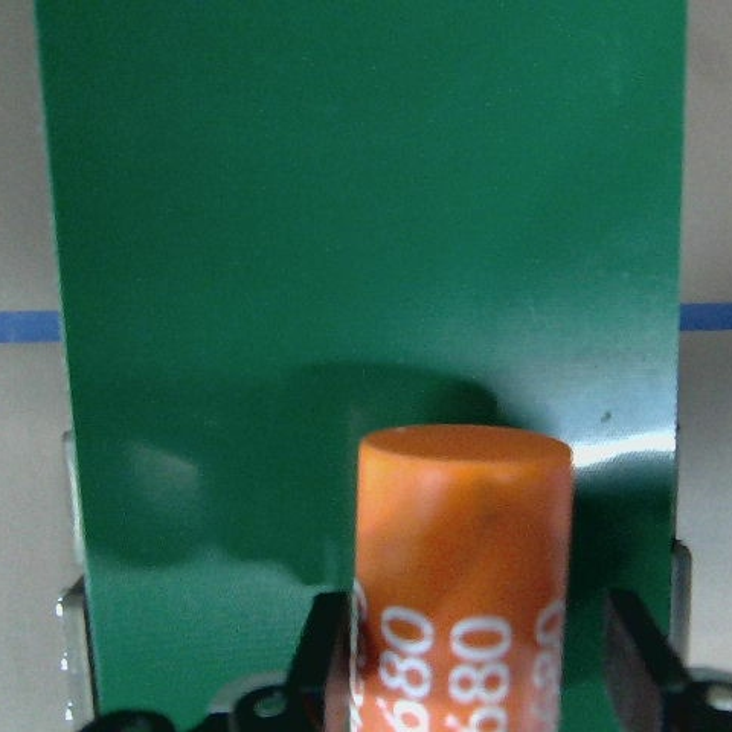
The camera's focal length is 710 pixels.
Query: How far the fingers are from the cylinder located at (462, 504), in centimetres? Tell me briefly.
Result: Right now, the cylinder located at (462, 504) is 4.5 centimetres from the gripper tips.
